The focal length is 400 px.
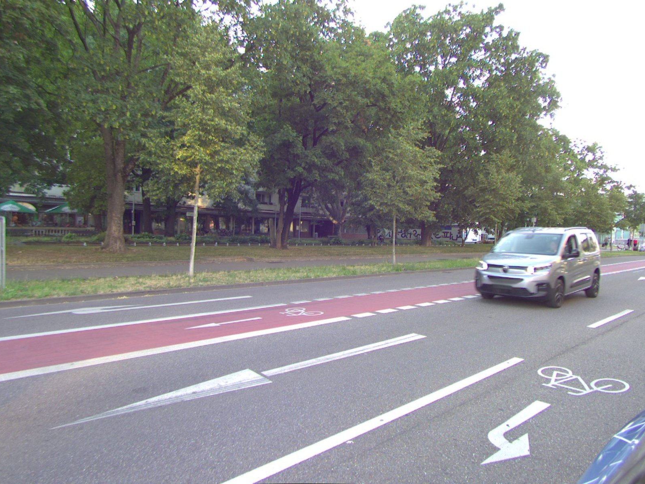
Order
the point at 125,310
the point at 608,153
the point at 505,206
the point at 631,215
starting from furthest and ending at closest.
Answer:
the point at 608,153 → the point at 631,215 → the point at 505,206 → the point at 125,310

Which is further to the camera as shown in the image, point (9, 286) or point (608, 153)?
point (608, 153)

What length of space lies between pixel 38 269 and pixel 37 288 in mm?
4769

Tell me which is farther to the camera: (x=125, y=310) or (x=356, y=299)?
(x=356, y=299)

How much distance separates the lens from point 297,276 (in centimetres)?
1348

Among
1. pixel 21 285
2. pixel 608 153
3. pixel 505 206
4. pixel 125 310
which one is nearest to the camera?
pixel 125 310

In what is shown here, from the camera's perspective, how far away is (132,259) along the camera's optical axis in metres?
15.6

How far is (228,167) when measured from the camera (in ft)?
37.8

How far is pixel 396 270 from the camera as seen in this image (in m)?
16.9

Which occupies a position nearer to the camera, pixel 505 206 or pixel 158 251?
pixel 158 251

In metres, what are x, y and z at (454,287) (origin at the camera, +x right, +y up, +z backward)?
(3.91, -1.31, -12.15)

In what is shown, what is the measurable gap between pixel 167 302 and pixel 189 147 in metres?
4.91

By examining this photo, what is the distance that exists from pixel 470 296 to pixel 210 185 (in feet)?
25.4

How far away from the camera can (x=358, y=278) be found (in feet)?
48.0

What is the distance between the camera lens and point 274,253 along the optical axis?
20651mm

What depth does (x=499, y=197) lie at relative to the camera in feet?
85.7

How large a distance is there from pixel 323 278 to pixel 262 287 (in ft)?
9.93

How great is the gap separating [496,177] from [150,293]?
73.2 ft

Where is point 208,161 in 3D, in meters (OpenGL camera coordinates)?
(-3.25, 2.20, -11.26)

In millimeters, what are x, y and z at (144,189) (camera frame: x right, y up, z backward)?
(-5595, 1595, -12353)

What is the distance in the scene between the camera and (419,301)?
31.0 feet

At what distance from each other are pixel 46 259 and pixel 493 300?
47.9ft

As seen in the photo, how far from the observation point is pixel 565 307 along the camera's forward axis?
351 inches
